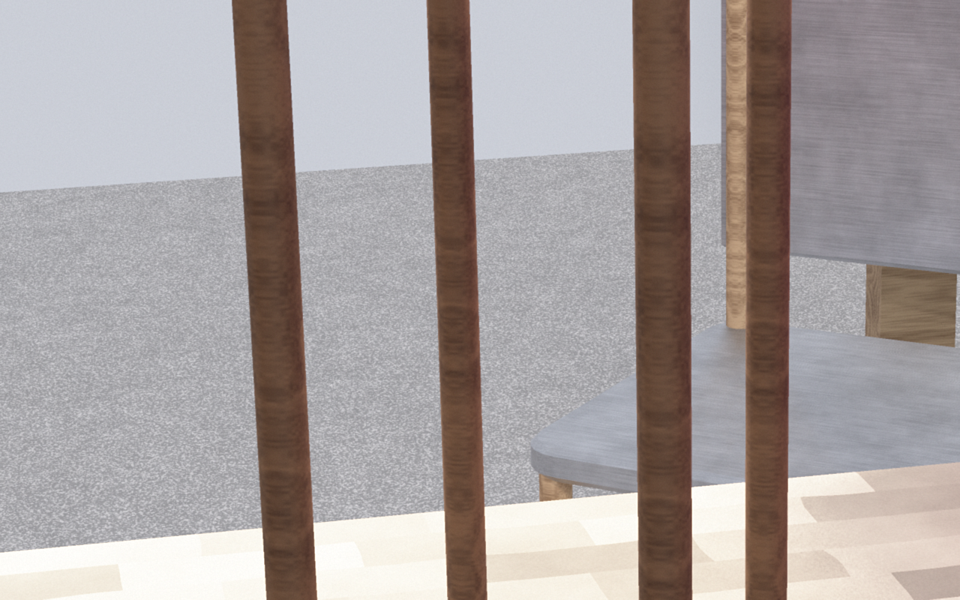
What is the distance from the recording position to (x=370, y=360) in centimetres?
373.3

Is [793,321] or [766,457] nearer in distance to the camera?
[766,457]

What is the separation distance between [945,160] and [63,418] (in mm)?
1776

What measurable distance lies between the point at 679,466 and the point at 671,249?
1.49 inches

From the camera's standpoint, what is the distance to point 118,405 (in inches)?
139.53

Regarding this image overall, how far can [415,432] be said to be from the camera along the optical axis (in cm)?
338.0

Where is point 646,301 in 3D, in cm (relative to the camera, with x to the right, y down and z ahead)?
(2.7, 0.0, 38.1)

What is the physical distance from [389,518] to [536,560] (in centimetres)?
6.0

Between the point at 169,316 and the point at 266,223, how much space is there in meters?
3.66

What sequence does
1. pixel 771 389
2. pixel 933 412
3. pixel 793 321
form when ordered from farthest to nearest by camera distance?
pixel 793 321 > pixel 933 412 > pixel 771 389

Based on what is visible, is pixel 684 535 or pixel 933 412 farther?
pixel 933 412

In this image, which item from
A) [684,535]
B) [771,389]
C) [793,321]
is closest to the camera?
[684,535]

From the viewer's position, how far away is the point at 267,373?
0.40 m

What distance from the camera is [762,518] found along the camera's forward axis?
0.50 m

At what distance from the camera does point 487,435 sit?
3.36m

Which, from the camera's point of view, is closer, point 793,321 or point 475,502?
point 475,502

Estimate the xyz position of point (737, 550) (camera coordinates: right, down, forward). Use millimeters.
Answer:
(78, 76, 701)

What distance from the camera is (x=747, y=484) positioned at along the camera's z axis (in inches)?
19.76

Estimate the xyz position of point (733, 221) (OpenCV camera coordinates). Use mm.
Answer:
(242, -75, 2203)

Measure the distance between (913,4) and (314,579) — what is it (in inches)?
68.39

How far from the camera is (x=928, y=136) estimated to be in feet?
6.88

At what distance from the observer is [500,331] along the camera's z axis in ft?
12.69

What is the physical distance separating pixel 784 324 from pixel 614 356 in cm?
322.9
